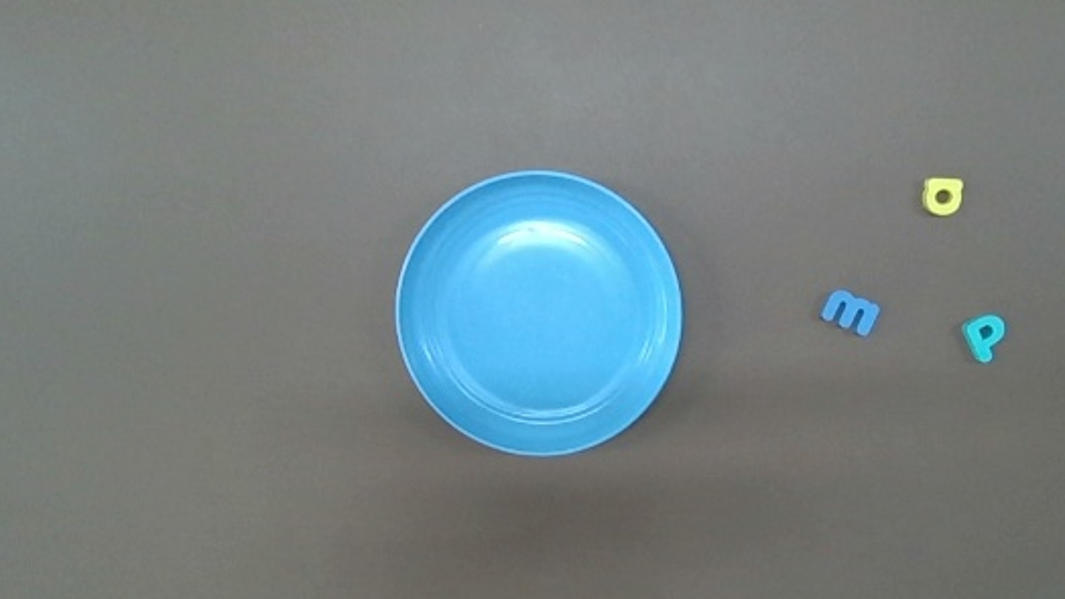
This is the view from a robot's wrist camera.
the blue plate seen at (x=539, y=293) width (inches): 8
